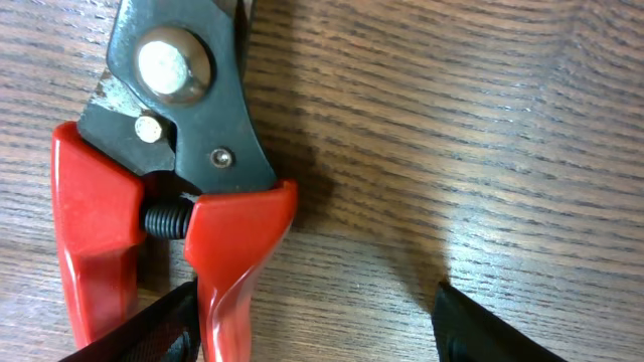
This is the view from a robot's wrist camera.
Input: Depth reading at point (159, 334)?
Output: 69 millimeters.
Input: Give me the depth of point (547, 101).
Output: 72 millimeters.
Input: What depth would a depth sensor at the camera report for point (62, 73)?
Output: 72 millimeters.
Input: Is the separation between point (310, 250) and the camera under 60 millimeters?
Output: No.
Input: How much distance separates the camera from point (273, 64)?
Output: 70 millimeters.
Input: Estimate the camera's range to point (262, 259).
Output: 73 millimeters.
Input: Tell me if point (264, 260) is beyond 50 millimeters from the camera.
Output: Yes.
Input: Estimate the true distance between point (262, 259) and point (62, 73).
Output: 61 millimeters.
